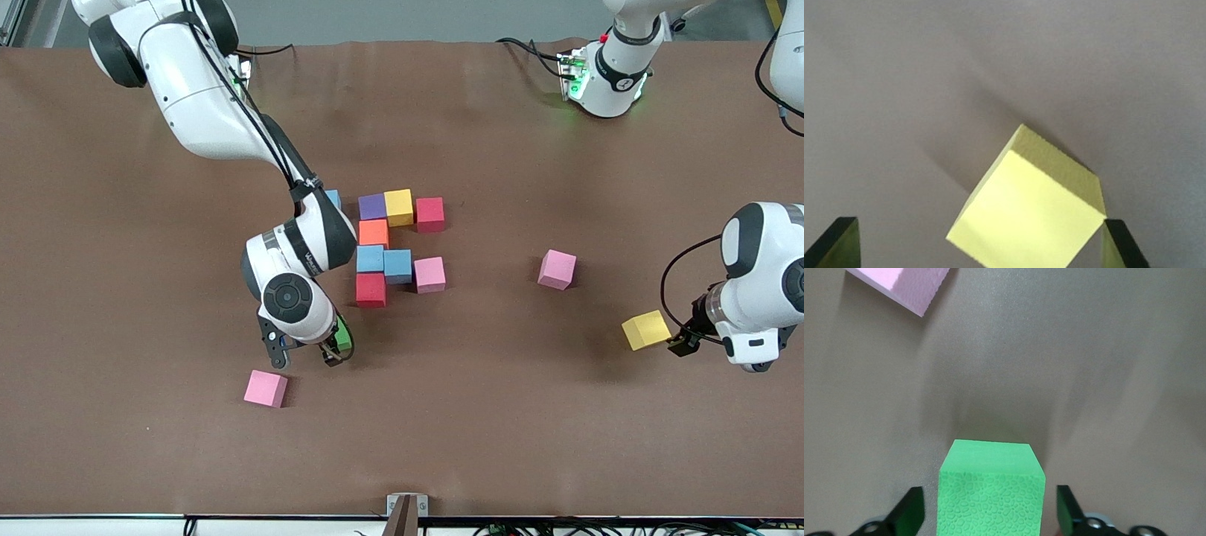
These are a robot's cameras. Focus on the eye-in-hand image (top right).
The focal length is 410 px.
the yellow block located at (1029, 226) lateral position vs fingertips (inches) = right by 0.9
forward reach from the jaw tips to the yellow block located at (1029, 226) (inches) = 1.9
